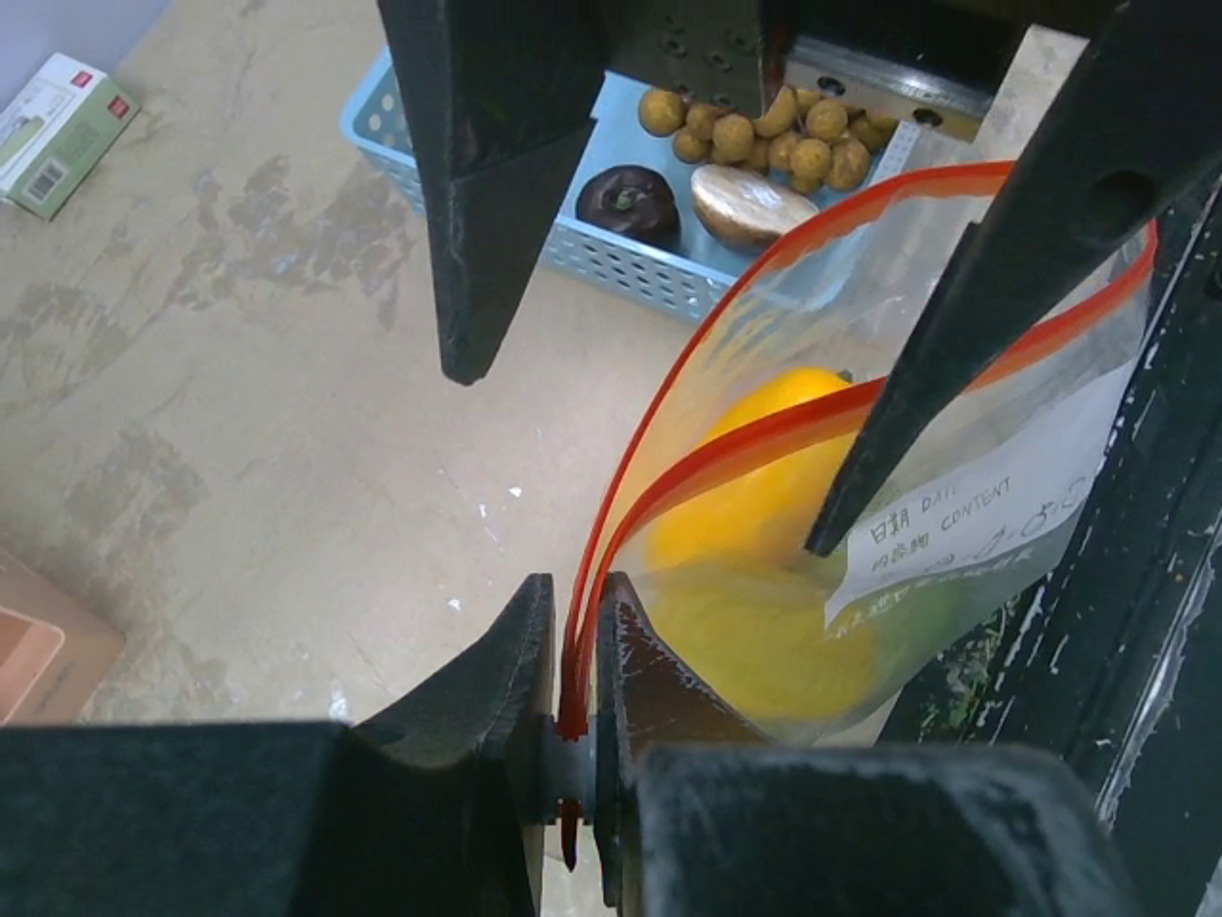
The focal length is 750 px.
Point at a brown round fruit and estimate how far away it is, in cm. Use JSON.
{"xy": [659, 109], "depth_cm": 41.8}
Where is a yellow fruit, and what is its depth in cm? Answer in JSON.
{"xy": [757, 516], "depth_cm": 16.6}
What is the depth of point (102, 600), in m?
0.444
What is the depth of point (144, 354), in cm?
49.0
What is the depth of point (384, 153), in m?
0.404
